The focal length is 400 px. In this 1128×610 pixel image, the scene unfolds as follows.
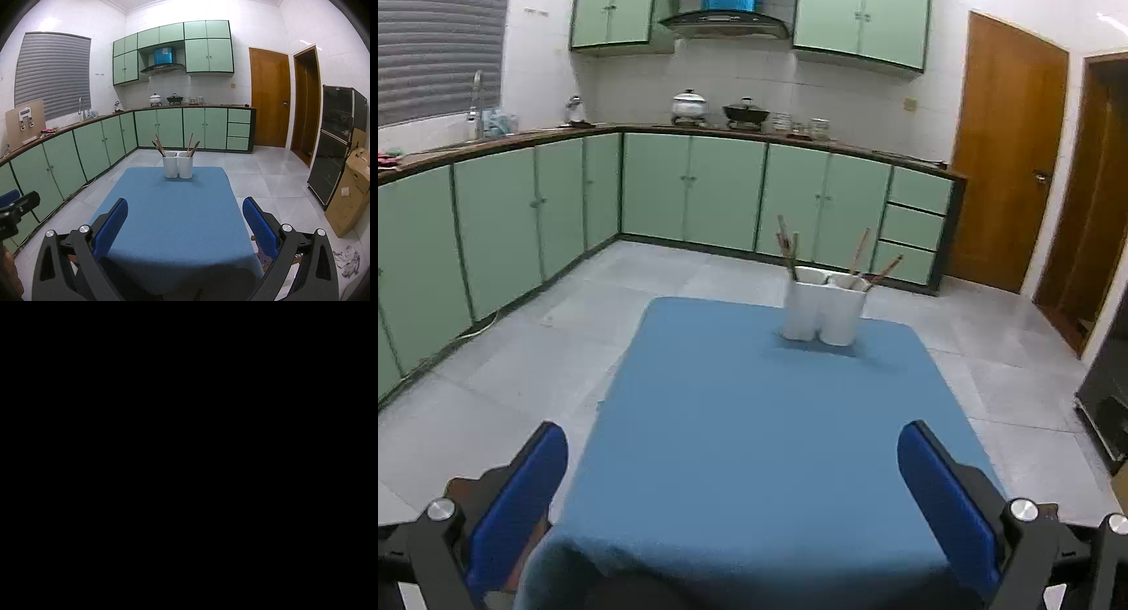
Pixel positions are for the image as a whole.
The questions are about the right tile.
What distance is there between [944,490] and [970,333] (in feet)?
7.449

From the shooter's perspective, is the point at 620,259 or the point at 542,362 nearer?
the point at 542,362

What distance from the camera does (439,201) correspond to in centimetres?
109.5

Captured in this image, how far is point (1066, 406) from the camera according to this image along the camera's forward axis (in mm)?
1472

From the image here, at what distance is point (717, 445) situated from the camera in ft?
1.660

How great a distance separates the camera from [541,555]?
13.40 inches

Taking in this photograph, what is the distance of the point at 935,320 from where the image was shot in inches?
83.19

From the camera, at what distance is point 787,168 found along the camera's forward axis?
7.391 ft

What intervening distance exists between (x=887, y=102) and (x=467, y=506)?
2.939 metres

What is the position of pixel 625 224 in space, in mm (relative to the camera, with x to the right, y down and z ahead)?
(-858, -546, 2602)

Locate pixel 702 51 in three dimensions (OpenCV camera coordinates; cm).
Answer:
(-34.2, -183.6, 247.4)

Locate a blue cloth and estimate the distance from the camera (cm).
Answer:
[764, 442], 52.2 cm

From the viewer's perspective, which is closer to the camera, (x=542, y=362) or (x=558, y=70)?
(x=542, y=362)

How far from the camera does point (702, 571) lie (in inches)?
13.76

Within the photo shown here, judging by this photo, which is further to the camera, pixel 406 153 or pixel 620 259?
pixel 620 259

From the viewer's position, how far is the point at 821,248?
242.7cm

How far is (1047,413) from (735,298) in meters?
1.636

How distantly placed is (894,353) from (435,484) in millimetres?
1236

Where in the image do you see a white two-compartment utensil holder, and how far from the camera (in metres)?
(823,308), 0.730 metres
